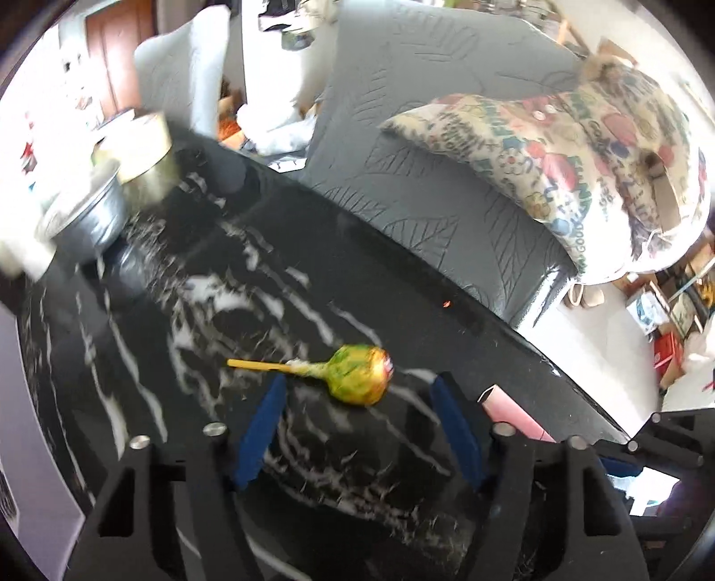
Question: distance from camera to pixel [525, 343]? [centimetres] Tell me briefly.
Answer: Looking through the camera, pixel [525, 343] is about 14.9 cm away.

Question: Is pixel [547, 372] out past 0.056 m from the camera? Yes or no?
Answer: yes

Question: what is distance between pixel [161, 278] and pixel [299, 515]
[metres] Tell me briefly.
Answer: The straight-line distance between pixel [161, 278] and pixel [299, 515] is 0.162 m.

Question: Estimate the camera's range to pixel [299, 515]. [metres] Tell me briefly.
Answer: From the viewpoint of this photo, pixel [299, 515] is 0.093 m away.

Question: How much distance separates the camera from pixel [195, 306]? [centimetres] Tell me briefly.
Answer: From the viewpoint of this photo, pixel [195, 306] is 14.1 cm away.

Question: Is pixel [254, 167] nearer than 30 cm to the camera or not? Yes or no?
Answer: yes

